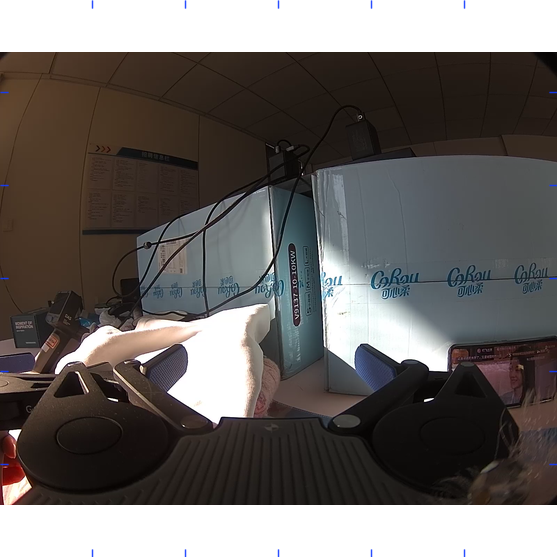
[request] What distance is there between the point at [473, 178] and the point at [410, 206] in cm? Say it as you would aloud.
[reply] nine centimetres
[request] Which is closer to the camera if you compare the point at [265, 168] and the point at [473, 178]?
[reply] the point at [473, 178]
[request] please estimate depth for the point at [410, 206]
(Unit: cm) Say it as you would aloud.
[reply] twenty-four centimetres
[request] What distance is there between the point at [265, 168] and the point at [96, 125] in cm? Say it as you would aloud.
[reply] two hundred thirty centimetres
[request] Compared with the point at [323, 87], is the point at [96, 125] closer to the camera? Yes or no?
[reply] yes
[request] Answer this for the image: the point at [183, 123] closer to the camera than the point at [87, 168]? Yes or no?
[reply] no
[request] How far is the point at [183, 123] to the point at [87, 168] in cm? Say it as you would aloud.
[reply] one hundred seventeen centimetres
